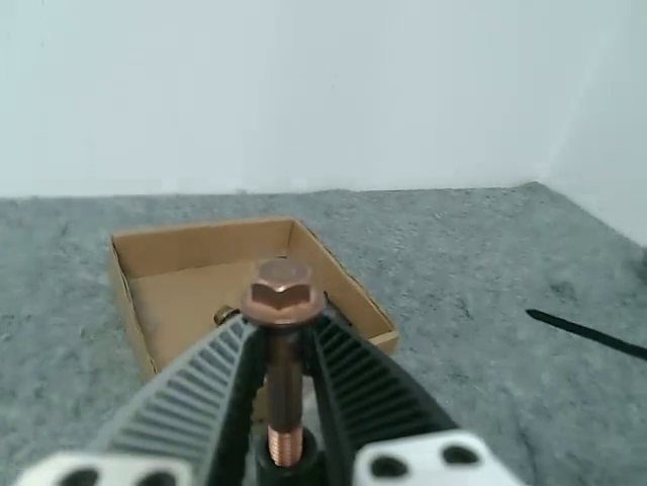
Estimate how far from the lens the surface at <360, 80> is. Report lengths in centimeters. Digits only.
50.6

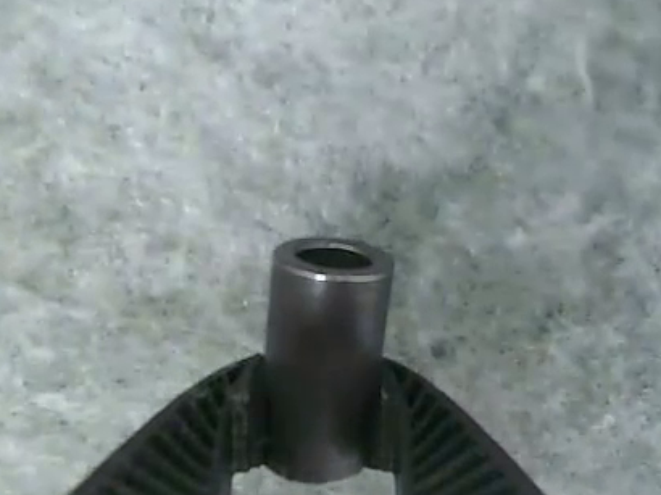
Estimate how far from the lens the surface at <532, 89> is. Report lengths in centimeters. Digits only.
13.0

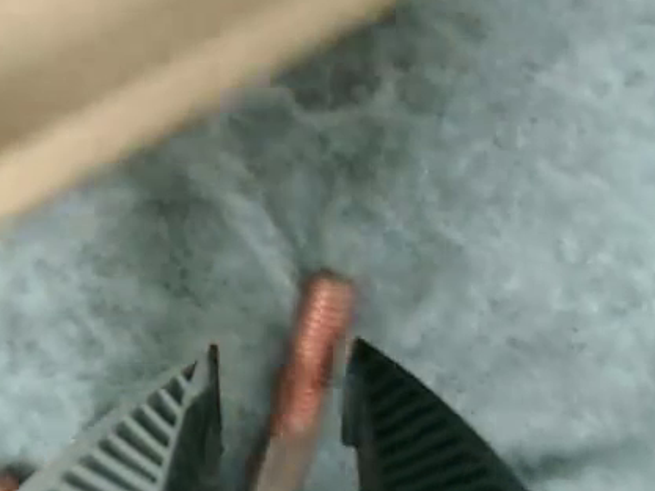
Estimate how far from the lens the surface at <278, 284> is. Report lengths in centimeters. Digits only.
12.2

